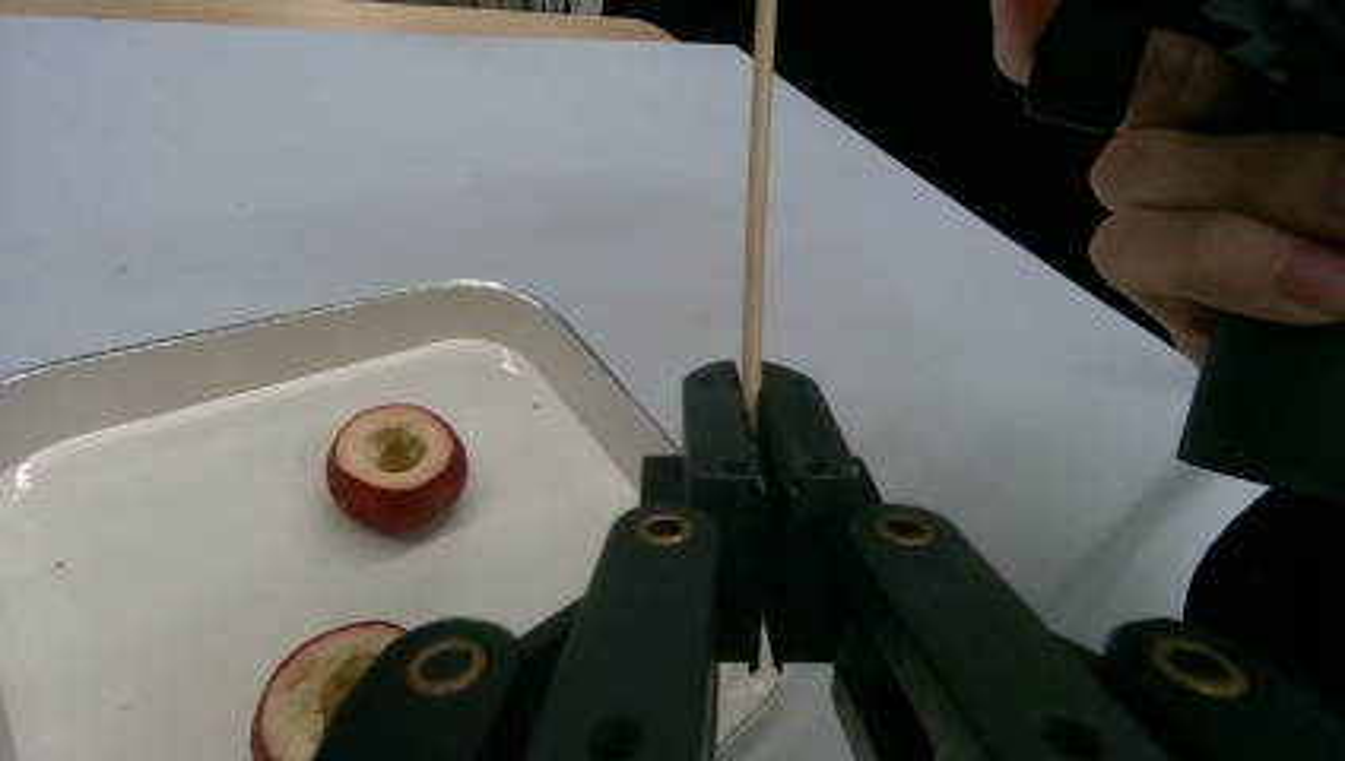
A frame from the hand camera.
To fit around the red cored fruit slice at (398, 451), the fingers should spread 3cm.
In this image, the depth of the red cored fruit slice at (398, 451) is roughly 17cm.
